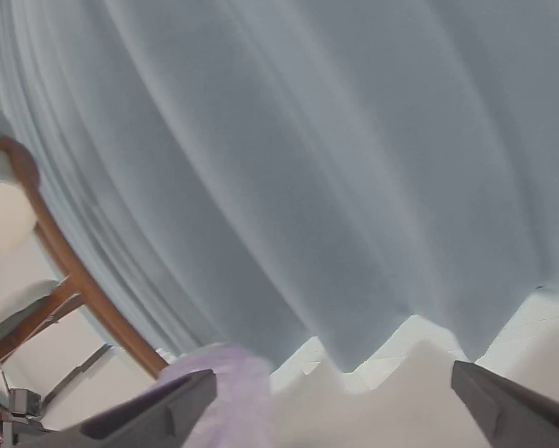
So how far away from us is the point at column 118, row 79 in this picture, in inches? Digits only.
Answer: 16.5
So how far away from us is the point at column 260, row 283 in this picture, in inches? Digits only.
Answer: 18.3
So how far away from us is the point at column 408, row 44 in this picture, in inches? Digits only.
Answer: 6.6
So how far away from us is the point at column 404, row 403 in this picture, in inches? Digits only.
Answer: 10.3
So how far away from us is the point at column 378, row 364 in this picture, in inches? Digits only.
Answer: 13.7
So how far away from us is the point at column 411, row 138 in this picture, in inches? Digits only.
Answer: 7.2
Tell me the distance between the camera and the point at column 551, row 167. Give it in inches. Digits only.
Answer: 6.2
